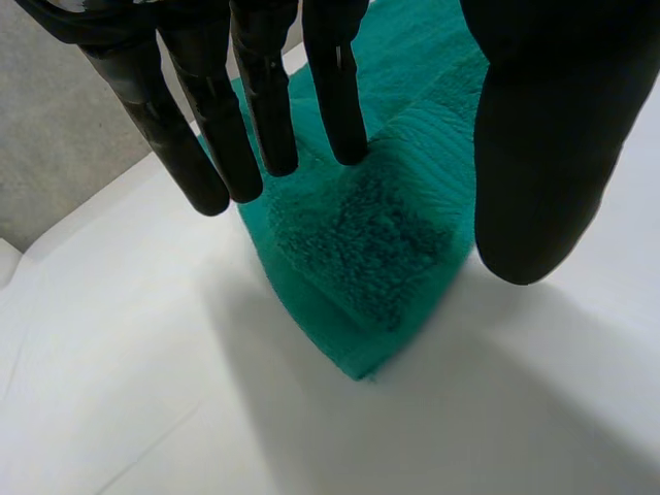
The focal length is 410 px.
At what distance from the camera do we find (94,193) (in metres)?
0.581

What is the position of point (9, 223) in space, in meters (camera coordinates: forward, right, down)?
(0.540, -0.432, -0.037)

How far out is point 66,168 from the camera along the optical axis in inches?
21.70

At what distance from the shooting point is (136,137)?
1.913 feet

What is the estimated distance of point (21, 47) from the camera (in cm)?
48.2

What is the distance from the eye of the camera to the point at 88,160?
0.561 meters

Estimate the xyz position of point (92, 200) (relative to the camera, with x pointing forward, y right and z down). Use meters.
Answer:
(0.549, -0.326, -0.069)

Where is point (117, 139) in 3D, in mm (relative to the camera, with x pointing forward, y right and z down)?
(571, -304, -158)

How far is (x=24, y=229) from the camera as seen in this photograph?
0.551m

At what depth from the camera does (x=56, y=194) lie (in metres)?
0.556

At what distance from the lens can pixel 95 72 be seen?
52.8 cm

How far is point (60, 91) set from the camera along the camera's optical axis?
0.515m
